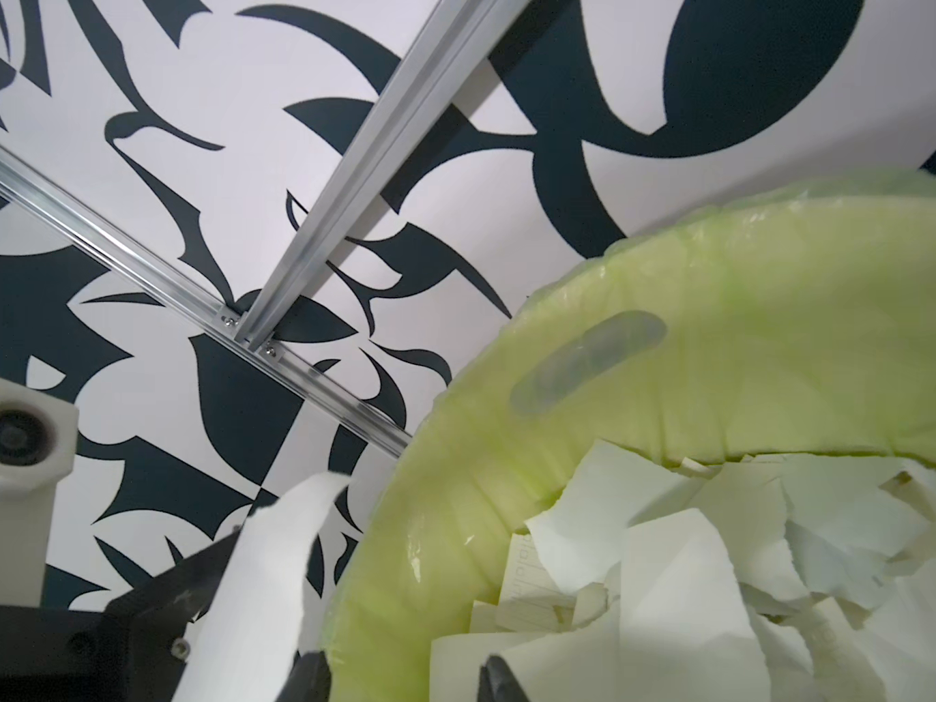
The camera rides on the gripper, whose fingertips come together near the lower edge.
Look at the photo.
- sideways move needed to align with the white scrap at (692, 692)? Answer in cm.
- About 11.1 cm right.
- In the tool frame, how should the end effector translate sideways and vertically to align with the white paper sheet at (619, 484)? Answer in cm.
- The gripper should go 11.2 cm right and 5.9 cm down.
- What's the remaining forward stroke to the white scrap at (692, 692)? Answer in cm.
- Roughly 5.7 cm ahead of the tips.
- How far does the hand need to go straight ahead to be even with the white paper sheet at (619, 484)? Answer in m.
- 0.150 m.
